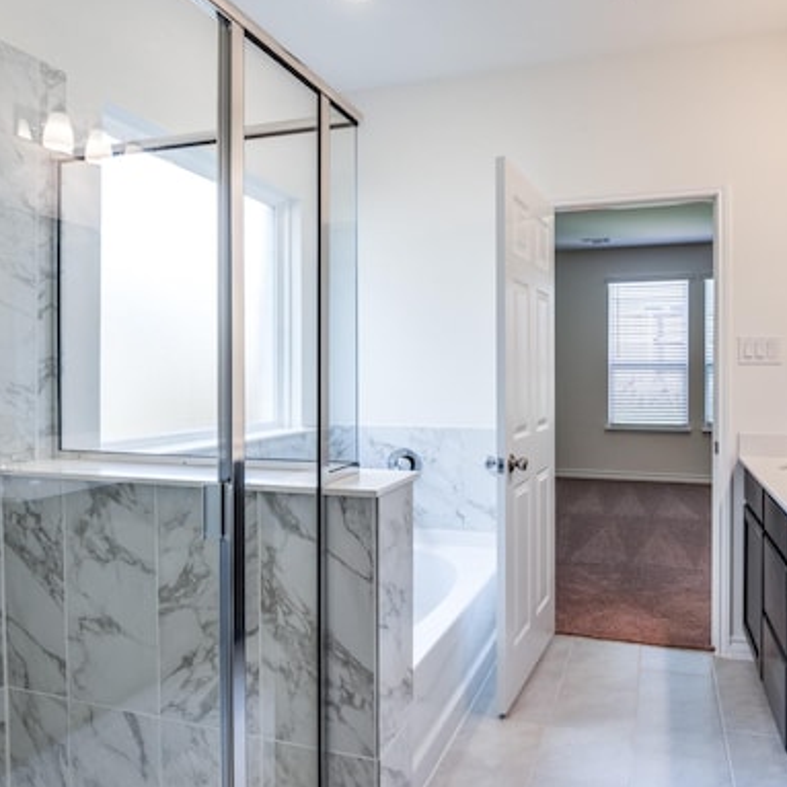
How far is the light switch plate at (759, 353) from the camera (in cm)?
274.8
